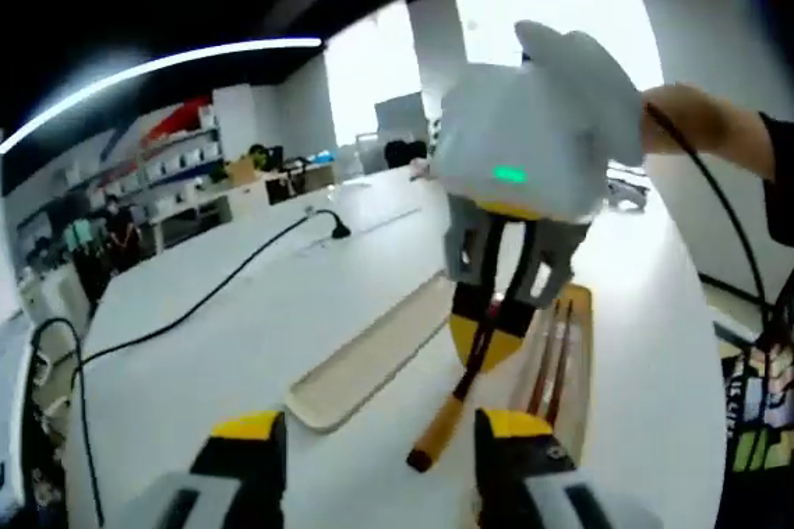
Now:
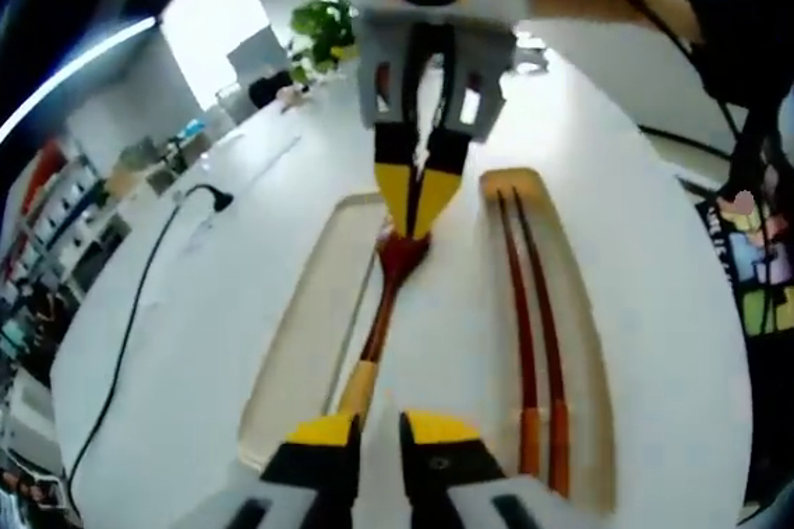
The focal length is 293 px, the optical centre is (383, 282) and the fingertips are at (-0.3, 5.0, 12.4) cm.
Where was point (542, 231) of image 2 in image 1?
[577, 339]
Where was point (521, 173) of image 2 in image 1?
[580, 291]
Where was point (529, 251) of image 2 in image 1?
[562, 350]
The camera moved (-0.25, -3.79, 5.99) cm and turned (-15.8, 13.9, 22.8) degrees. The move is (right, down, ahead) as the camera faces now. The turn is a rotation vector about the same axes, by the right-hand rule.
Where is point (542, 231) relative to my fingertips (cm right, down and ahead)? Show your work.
In image 1: (577, 339)
Lens distortion: too large to triangulate
Depth by eye: about 18.6 cm
Right of the camera: about 11.4 cm
Down from the camera: about -3.7 cm
Offset = (right, down, depth) - fingertips = (11.4, -3.7, 18.6) - (-0.3, 5.0, 12.4) = (11.7, -8.7, 6.2) cm
Would the fingertips close on that exact spot? no
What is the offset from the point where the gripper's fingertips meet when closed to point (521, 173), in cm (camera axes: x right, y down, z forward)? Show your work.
In image 1: (580, 291)
Lens distortion: too large to triangulate
Depth by eye: about 20.6 cm
Right of the camera: about 11.1 cm
Down from the camera: about -8.8 cm
Offset = (right, down, depth) - fingertips = (11.1, -8.8, 20.6) - (-0.3, 5.0, 12.4) = (11.4, -13.8, 8.2) cm
Would the fingertips close on that exact spot? no
